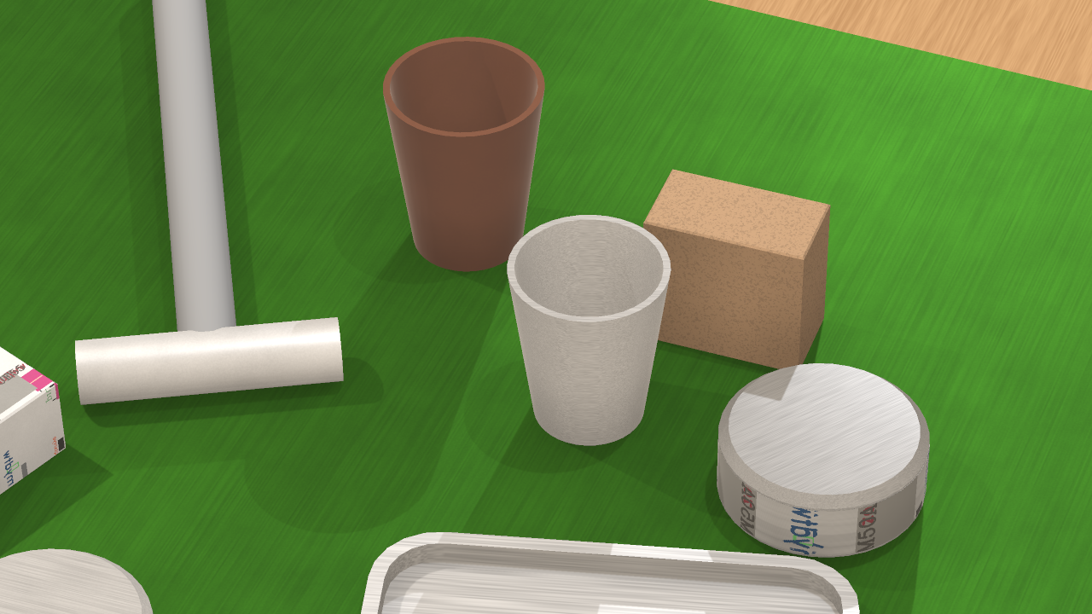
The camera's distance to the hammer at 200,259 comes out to 1.56m.
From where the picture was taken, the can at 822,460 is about 1.46m away.
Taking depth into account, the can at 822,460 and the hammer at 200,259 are 0.29m apart.
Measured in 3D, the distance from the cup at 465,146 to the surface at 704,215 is 0.11m.
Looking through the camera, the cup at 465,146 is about 1.54m away.
